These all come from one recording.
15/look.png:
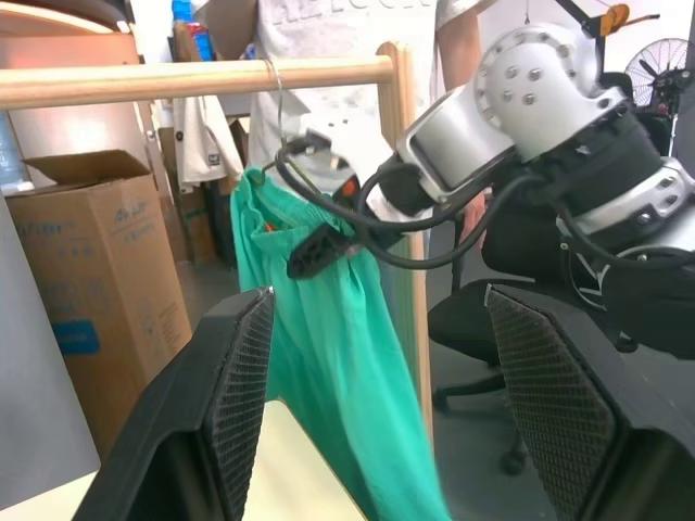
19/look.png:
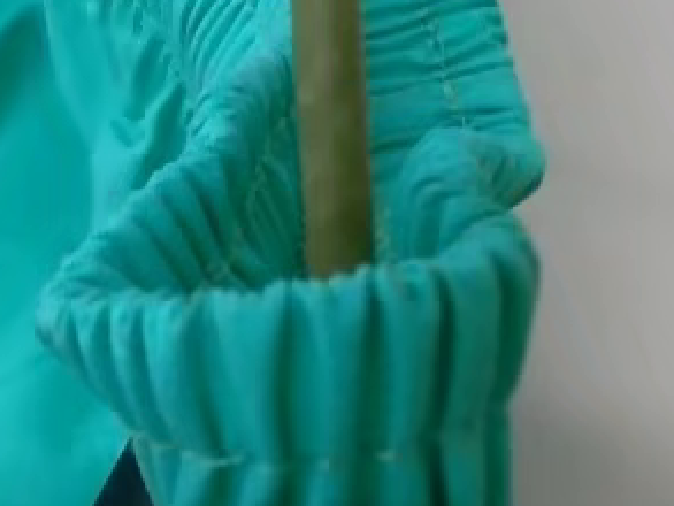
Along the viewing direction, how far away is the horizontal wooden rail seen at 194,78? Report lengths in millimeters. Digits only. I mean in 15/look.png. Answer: 362
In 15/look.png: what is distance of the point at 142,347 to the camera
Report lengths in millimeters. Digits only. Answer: 931
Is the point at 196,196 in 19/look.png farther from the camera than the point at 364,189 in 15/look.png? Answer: No
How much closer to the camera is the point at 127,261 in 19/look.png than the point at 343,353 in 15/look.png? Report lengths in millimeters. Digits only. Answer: 297
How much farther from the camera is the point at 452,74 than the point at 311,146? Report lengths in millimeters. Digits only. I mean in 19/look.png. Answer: 36
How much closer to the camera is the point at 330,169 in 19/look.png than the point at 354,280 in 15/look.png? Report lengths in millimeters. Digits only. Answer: 277
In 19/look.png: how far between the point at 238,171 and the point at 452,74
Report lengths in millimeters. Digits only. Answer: 39
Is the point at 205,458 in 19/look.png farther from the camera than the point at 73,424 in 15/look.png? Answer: No
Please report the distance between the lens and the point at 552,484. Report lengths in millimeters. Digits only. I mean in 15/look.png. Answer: 76
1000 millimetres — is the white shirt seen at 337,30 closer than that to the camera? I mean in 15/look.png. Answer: Yes
